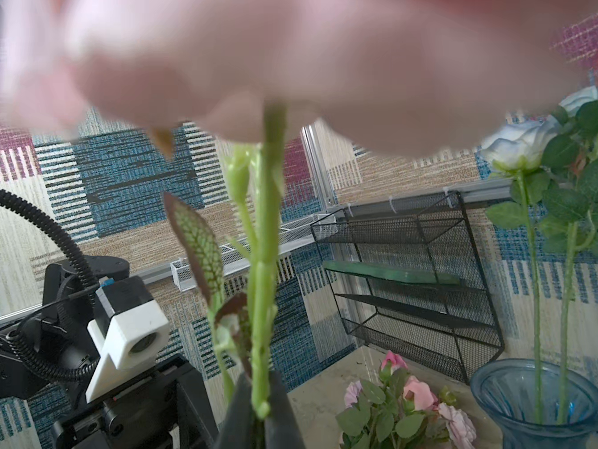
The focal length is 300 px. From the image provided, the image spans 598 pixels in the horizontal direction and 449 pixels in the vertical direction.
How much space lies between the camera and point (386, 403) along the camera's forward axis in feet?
1.87

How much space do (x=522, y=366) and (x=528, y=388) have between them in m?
0.02

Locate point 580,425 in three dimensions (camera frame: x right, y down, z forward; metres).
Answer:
(0.238, 0.160, 0.296)

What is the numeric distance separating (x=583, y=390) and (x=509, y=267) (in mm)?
306

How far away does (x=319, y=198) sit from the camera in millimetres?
954

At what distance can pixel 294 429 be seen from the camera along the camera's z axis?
7.1cm

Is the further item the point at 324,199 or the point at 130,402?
the point at 324,199

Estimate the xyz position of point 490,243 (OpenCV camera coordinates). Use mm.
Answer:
(351, 32, 618)

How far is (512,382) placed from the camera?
0.38 meters

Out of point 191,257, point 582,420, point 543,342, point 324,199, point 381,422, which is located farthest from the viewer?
point 324,199

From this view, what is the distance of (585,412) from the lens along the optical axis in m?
0.32

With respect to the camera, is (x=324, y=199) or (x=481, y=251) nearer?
(x=481, y=251)

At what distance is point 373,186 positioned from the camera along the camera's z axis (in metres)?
0.80

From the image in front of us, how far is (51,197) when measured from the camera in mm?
592

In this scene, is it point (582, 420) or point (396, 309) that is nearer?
point (582, 420)

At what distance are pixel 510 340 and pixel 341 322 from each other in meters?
0.44

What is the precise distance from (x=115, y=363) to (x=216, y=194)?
61.7 cm

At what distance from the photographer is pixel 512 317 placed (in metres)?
0.63

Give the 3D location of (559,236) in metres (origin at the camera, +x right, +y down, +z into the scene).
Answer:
(0.286, 0.012, 0.380)

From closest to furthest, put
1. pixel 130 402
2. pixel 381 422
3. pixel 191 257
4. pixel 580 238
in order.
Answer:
pixel 191 257
pixel 130 402
pixel 580 238
pixel 381 422

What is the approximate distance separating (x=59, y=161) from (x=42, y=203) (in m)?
0.09

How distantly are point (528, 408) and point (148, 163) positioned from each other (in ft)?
2.55

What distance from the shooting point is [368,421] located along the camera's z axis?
1.794 ft
